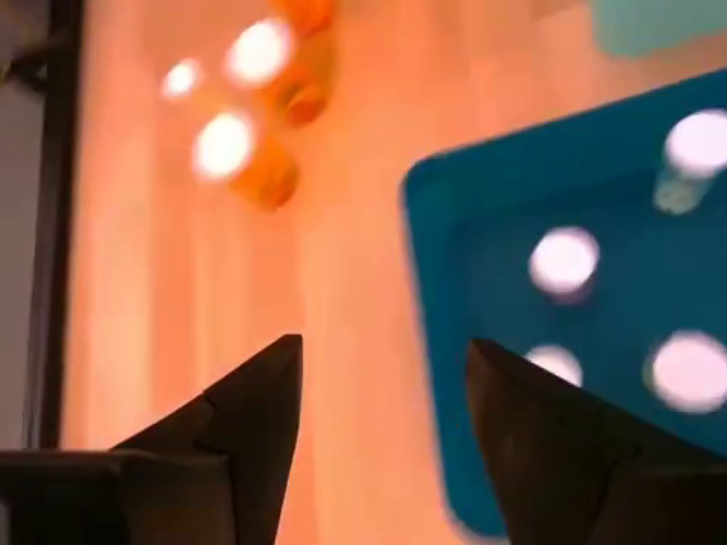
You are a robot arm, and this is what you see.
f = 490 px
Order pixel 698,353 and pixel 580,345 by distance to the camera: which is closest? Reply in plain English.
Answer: Going with pixel 698,353.
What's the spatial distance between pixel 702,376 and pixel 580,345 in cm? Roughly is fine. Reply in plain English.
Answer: Somewhere around 7 cm.
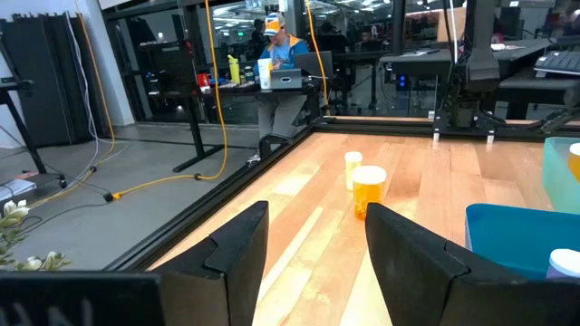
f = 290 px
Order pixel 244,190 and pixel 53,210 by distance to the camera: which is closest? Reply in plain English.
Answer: Going with pixel 244,190.
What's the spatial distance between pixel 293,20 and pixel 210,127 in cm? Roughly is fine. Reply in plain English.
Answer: Somewhere around 194 cm.
